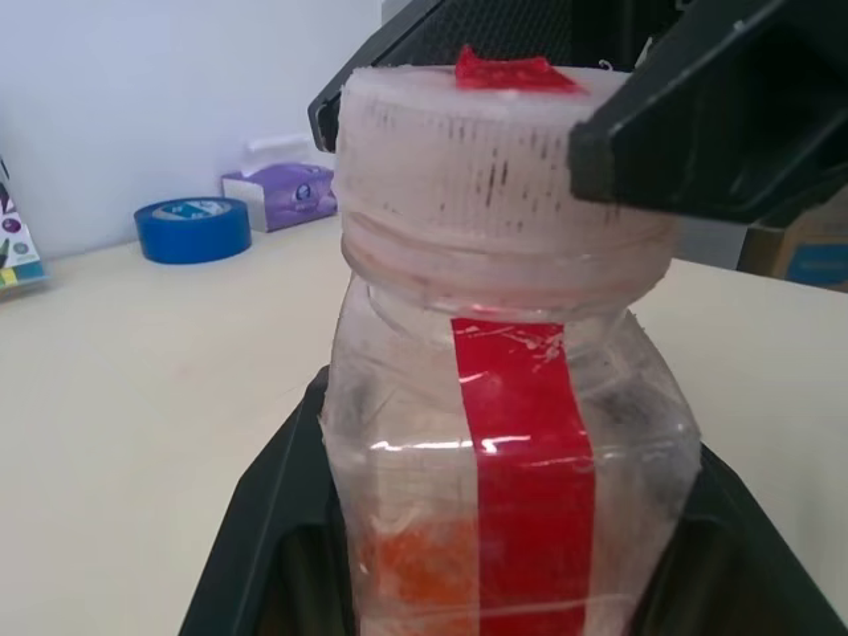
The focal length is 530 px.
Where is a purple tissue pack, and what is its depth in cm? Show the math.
Position in the image: (286, 195)
Edges: (274, 164), (287, 227)
Size in pixels = √((287 − 274)² + (227 − 164)²) = 64 px
Actual size ≈ 8.0 cm
Depth = focal length × actual size ÷ size in pixels = 530 × 8.0 ÷ 64 = 66.2 cm
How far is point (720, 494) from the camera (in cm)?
6.3
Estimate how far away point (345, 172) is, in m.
0.062
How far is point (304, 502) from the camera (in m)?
0.059
